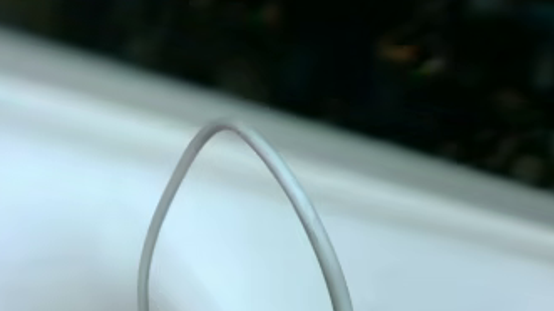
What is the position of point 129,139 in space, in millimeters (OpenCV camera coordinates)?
(-74, -8, 291)

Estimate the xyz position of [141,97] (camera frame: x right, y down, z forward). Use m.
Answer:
(-0.071, -0.031, 0.307)

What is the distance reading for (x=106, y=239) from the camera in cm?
30.4

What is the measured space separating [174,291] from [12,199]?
0.317ft

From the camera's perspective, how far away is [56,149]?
0.928 ft

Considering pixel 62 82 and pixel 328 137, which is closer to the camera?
pixel 62 82

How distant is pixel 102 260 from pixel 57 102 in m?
0.087

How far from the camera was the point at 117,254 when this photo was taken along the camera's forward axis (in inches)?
12.16

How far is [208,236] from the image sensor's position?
0.305 metres

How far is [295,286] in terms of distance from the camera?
321mm

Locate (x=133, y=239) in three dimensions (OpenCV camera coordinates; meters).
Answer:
(-0.076, 0.046, 0.305)

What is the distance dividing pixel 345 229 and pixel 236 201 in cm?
6.3

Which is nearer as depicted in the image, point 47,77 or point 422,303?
point 47,77

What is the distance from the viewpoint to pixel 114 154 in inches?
11.25

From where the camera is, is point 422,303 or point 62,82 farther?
point 422,303

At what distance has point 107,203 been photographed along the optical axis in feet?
0.967

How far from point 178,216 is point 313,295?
3.69 inches

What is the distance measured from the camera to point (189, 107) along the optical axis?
312 mm

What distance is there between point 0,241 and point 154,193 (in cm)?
8.6

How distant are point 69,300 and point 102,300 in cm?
1.8

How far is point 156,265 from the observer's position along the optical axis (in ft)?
1.024
